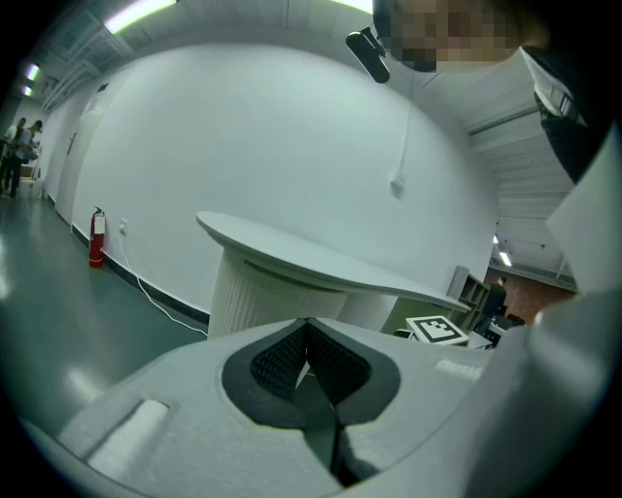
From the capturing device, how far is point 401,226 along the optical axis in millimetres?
867

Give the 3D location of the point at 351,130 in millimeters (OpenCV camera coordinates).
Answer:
(255, -711, 747)

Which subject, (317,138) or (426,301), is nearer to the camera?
(426,301)

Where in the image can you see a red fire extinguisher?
(96,239)

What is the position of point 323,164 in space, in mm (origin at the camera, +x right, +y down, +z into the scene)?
(75, -454, 754)

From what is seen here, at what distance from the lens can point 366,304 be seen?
0.909 meters

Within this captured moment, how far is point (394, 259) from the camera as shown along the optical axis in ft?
2.917

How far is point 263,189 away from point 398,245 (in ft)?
2.946

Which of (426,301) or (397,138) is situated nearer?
(426,301)

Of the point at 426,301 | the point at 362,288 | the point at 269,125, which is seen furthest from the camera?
the point at 269,125

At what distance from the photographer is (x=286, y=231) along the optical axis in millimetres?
774

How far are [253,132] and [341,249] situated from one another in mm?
848

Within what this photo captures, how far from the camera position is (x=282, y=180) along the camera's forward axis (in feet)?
2.422

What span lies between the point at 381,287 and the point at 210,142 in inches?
41.87

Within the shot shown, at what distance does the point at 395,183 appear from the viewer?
80.9cm

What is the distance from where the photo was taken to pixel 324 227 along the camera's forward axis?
79.9 cm

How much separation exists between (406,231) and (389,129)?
71.8 cm

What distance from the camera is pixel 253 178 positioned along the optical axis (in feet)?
2.354
